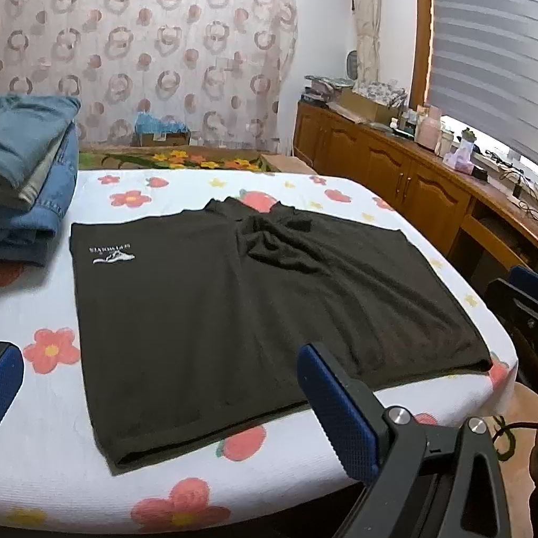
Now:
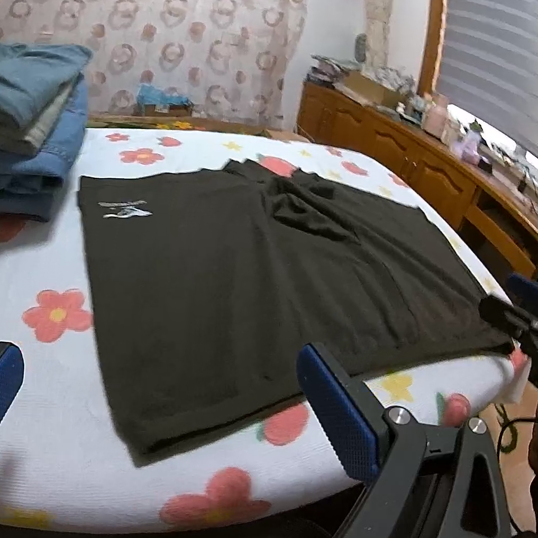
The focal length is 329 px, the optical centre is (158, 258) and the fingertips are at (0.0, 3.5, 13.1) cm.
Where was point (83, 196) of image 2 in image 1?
[74, 242]
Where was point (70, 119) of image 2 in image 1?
[60, 172]
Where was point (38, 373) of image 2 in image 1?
[35, 399]
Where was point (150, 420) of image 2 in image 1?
[125, 437]
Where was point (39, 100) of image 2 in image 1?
[30, 161]
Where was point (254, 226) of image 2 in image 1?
[228, 265]
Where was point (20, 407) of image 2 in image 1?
[19, 427]
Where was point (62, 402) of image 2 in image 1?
[54, 424]
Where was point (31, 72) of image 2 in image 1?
[23, 130]
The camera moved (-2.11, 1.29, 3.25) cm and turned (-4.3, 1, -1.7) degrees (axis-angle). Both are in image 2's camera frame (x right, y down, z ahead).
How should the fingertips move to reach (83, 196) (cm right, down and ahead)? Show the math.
In image 1: (74, 242)
Lens distortion: too large to triangulate
Depth by eye ≈ 28.8 cm
Right of the camera ≈ -6.8 cm
Down from the camera ≈ -5.6 cm
Offset = (right, down, depth) − fingertips = (-6.8, -5.6, 28.8) − (0.0, 3.5, 13.1) = (-6.8, -9.1, 15.7) cm
If I closed now, would that point be between the fingertips? no
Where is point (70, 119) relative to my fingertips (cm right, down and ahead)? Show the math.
In image 1: (60, 172)
Lens distortion: too large to triangulate
Depth by eye ≈ 27.1 cm
Right of the camera ≈ -7.9 cm
Down from the camera ≈ -12.5 cm
Offset = (right, down, depth) − fingertips = (-7.9, -12.5, 27.1) − (0.0, 3.5, 13.1) = (-7.9, -16.0, 14.0) cm
If I closed now, would that point be between the fingertips? no
